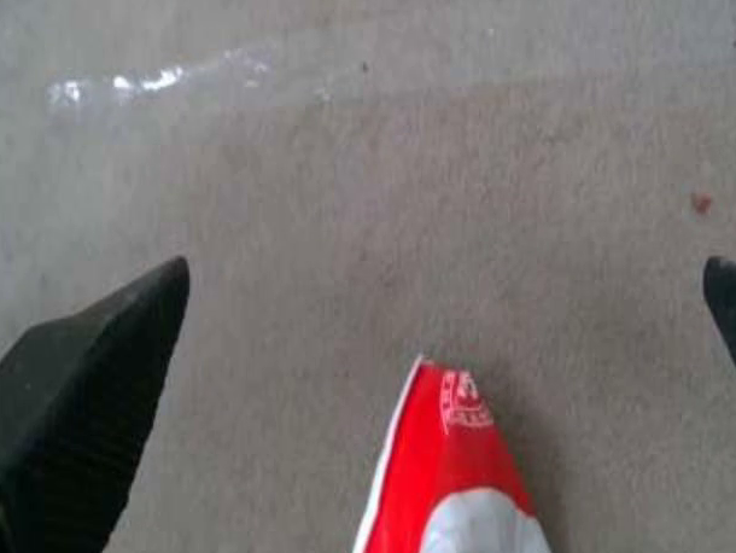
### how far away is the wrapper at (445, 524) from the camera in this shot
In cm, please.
22.9 centimetres

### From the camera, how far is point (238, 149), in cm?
36.9 centimetres

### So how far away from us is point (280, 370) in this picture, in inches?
12.1 inches

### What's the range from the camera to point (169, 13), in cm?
44.5 centimetres

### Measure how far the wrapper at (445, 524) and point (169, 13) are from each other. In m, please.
0.356 metres

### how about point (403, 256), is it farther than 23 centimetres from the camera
yes

